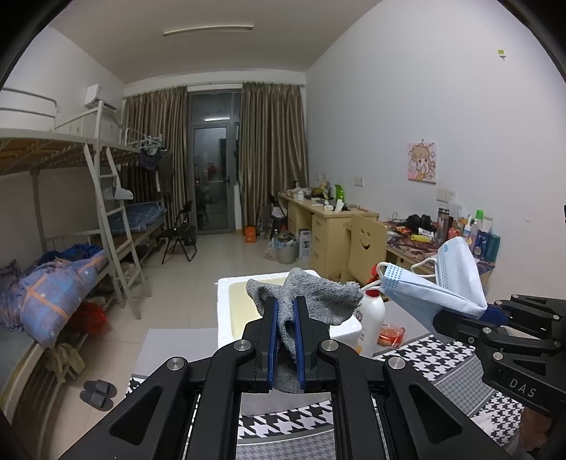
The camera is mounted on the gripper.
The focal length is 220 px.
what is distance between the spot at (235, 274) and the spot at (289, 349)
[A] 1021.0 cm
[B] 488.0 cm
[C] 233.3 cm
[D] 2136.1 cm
C
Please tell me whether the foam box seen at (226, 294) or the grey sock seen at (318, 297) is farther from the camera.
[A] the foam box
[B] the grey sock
A
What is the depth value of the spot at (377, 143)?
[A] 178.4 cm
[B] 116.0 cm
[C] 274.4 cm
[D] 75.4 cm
A
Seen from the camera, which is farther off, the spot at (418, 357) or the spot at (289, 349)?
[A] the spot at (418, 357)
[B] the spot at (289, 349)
A
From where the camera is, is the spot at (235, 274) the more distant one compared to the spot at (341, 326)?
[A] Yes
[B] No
A
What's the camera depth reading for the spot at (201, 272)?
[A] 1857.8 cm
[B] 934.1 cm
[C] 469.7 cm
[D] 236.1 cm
D
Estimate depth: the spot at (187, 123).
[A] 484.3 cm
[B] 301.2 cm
B
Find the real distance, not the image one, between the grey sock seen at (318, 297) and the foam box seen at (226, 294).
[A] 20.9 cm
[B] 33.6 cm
A
